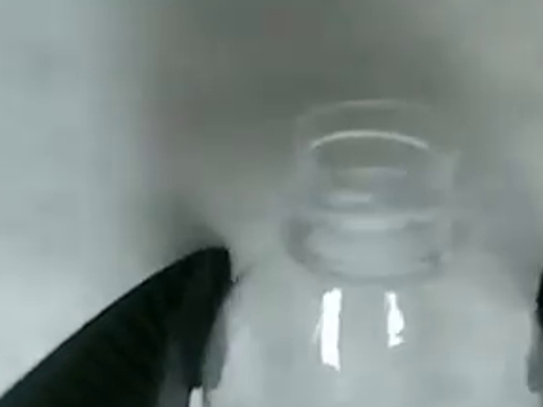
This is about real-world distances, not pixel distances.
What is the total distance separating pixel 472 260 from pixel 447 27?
3.8 centimetres

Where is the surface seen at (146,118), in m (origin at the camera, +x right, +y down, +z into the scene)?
(-0.019, -0.013, 0.130)

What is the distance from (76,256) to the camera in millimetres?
141

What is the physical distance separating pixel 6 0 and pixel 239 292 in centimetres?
5.7

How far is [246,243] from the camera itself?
0.138 meters

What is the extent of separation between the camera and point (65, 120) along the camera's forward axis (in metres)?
0.131

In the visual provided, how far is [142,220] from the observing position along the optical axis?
0.138 m

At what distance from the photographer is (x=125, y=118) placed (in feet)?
0.428

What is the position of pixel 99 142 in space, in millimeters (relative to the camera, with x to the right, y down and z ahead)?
(-26, -9, 132)

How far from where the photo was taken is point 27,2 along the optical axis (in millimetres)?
124

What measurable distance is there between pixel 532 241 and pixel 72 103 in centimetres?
7.5

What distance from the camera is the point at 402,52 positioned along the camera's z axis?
12.3cm

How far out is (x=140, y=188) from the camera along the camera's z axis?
135 mm

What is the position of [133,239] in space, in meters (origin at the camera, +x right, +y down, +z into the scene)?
(-0.022, 0.006, 0.139)

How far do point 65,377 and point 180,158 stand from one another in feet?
0.132

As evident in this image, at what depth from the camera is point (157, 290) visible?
0.123 m

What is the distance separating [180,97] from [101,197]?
0.85 inches
